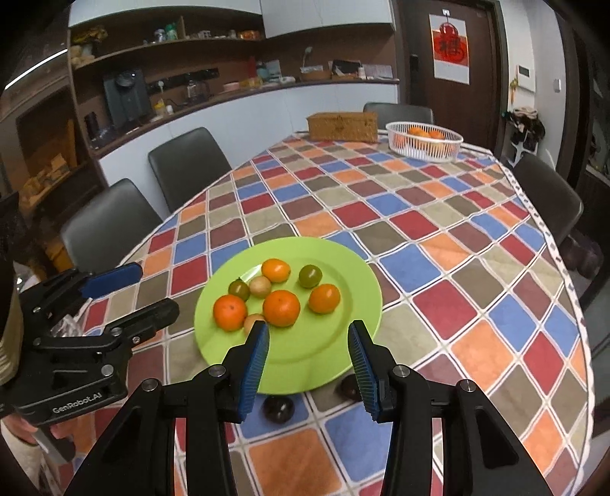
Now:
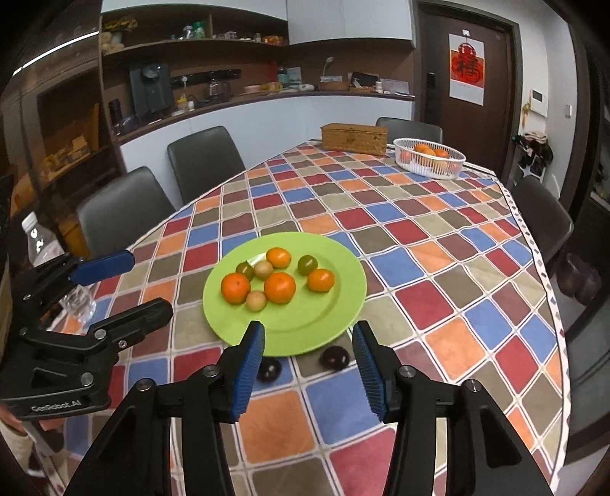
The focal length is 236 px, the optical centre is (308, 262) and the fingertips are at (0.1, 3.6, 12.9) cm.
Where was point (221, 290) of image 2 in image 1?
[214, 316]
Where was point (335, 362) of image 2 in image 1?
[356, 394]
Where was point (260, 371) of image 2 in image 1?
[272, 411]
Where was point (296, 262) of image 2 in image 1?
[296, 274]
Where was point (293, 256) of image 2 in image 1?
[293, 267]
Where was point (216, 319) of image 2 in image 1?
[211, 351]
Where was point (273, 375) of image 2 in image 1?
[285, 415]
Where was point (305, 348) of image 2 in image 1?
[320, 381]
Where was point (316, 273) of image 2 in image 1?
[320, 288]
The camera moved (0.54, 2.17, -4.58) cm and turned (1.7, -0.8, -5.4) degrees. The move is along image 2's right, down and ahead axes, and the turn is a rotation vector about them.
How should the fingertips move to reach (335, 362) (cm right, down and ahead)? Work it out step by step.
Same point in image 1: (356, 394)
Lens distortion: too large to triangulate
Estimated depth ≈ 21.6 cm
Right of the camera ≈ 2.7 cm
Down from the camera ≈ 9.8 cm
Offset = (right, down, depth) − fingertips = (2.7, 9.8, 21.6) − (0.1, 3.6, 12.9) = (2.6, 6.2, 8.7) cm
If I closed now, would that point be between the fingertips? no
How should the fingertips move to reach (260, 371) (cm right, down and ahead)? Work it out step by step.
Same point in image 1: (272, 411)
Lens distortion: too large to triangulate
Estimated depth ≈ 21.3 cm
Right of the camera ≈ -4.7 cm
Down from the camera ≈ 10.8 cm
Offset = (right, down, depth) − fingertips = (-4.7, 10.8, 21.3) − (0.1, 3.6, 12.9) = (-4.8, 7.2, 8.4) cm
If I closed now, would that point be between the fingertips? no
